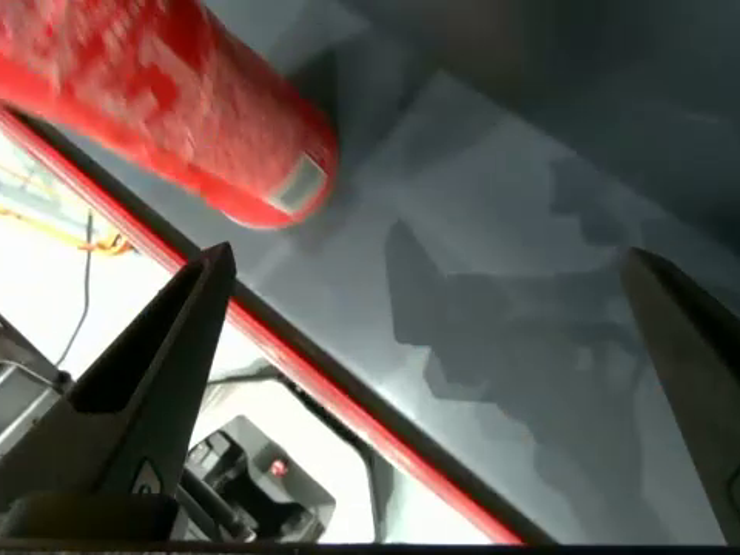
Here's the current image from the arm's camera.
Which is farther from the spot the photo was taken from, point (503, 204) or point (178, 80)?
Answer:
point (503, 204)
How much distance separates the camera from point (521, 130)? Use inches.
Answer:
9.6 in
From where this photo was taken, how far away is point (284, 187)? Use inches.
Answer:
8.1 in
